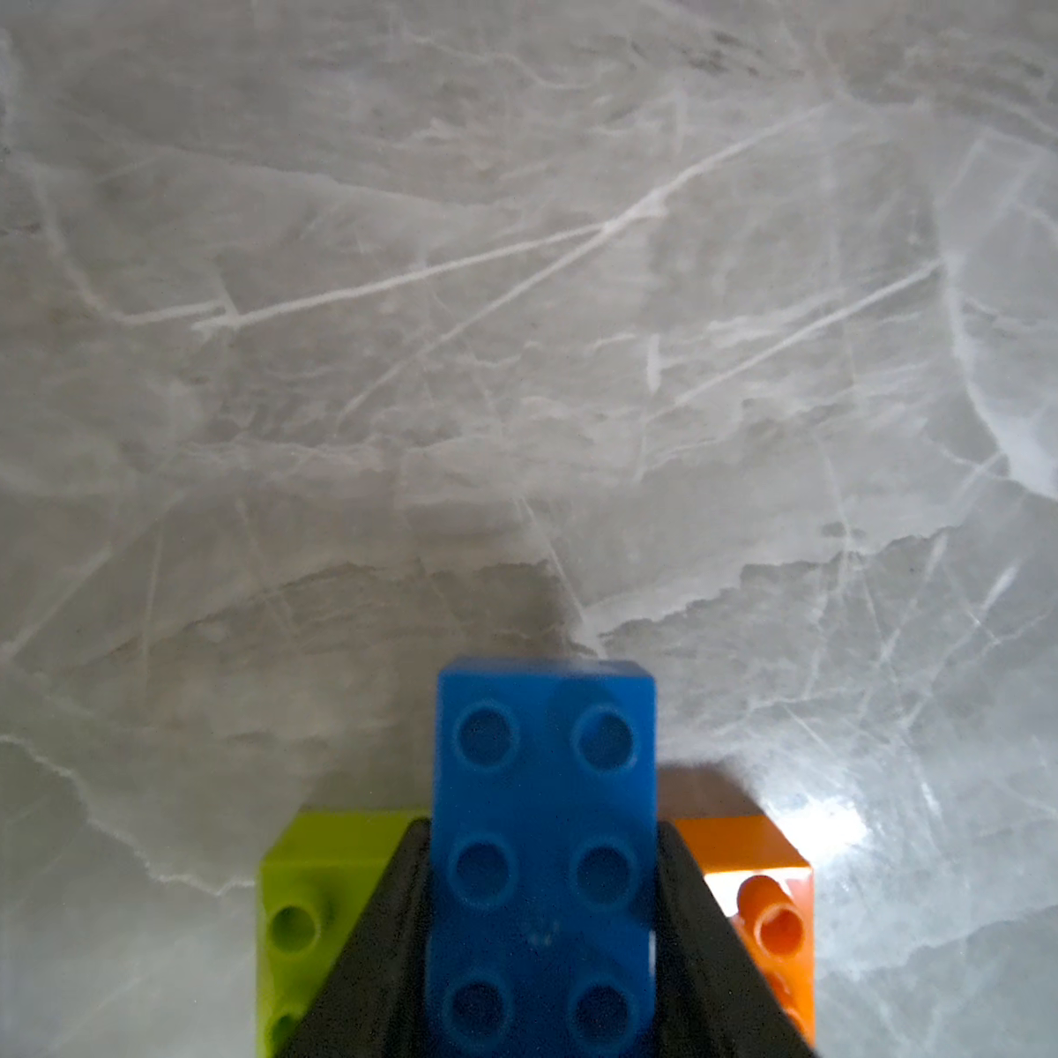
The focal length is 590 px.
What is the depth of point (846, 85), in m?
0.125
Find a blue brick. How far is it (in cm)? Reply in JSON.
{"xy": [544, 831], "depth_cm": 8.1}
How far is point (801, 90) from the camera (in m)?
0.124
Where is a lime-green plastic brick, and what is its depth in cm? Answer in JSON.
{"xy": [326, 861], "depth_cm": 10.3}
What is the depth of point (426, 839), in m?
0.089
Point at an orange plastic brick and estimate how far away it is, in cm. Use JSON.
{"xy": [756, 868], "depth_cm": 10.6}
